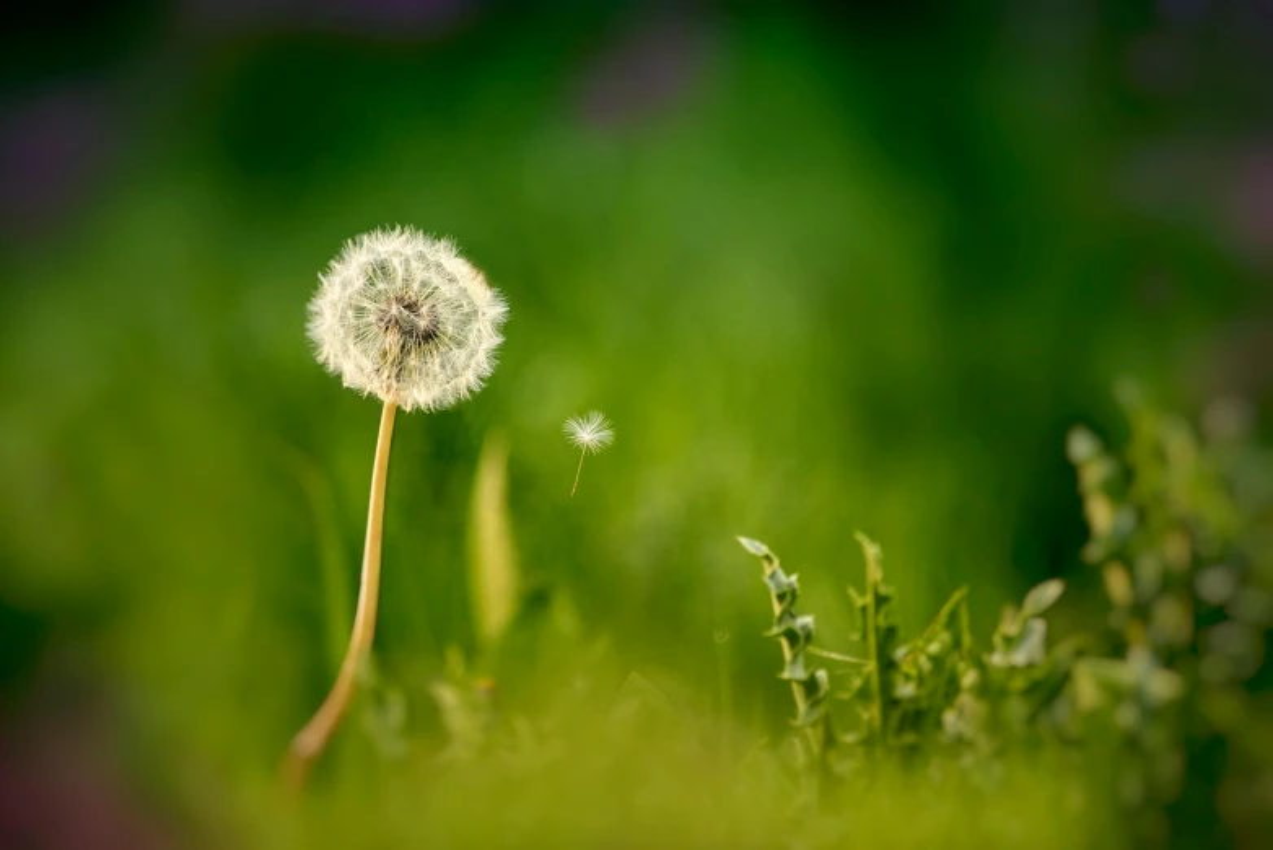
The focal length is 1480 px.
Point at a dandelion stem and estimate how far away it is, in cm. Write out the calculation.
Location: (362, 622)
Opposite edges: (297, 788), (394, 404)
Apparent size = sqrt((394 - 297)^2 + (788 - 404)^2) = 396 px
Real size ≈ 9.6 cm
Distance from the camera = focal length * real size / apparent size = 1480 * 9.6 / 396 = 35.9 cm
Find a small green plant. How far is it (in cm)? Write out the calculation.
Location: (798, 663)
Opposite edges: (759, 541), (829, 777)
Apparent size = sqrt((829 - 759)^2 + (777 - 541)^2) = 246 px
Real size ≈ 5.7 cm
Distance from the camera = focal length * real size / apparent size = 1480 * 5.7 / 246 = 34.3 cm
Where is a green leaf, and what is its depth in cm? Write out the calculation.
Location: (492, 546)
Opposite edges: (492, 432), (494, 644)
Apparent size = sqrt((494 - 492)^2 + (644 - 432)^2) = 212 px
Real size ≈ 5.3 cm
Distance from the camera = focal length * real size / apparent size = 1480 * 5.3 / 212 = 37.0 cm
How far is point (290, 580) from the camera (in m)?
0.378
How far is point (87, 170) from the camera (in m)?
0.421
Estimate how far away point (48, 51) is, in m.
0.424
